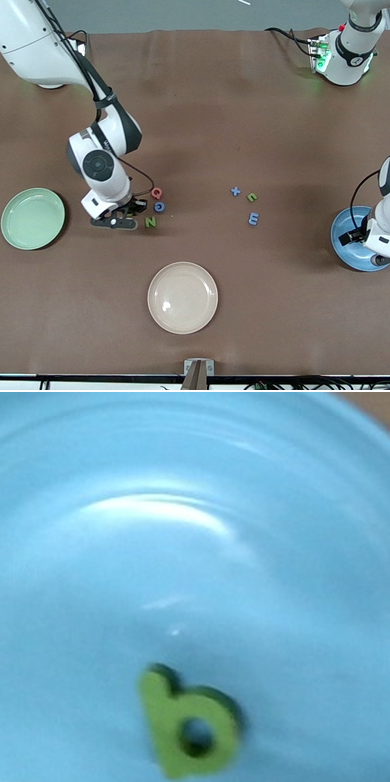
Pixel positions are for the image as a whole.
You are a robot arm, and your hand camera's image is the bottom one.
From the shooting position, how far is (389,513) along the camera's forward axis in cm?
17.5

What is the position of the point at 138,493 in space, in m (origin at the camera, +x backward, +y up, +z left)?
(-0.197, 0.025, 0.015)

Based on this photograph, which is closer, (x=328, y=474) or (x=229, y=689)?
(x=328, y=474)

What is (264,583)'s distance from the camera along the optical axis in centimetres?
19.4

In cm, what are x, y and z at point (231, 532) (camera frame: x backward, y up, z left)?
(-19.4, 1.5, -1.0)

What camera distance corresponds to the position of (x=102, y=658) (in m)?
0.209

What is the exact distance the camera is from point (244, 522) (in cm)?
19.2

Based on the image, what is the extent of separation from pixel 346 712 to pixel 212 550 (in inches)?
2.26

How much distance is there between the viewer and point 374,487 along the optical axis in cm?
17.4

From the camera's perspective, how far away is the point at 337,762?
19.9 centimetres

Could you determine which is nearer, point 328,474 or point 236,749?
point 328,474

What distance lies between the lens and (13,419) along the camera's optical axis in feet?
0.630

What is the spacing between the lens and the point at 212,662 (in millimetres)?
202

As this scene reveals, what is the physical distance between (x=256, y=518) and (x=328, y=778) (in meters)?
0.075

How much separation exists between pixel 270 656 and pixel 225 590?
0.073ft

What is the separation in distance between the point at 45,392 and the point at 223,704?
3.72 inches

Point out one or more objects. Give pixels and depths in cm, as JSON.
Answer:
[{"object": "blue plate", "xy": [307, 532], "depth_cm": 18.7}]
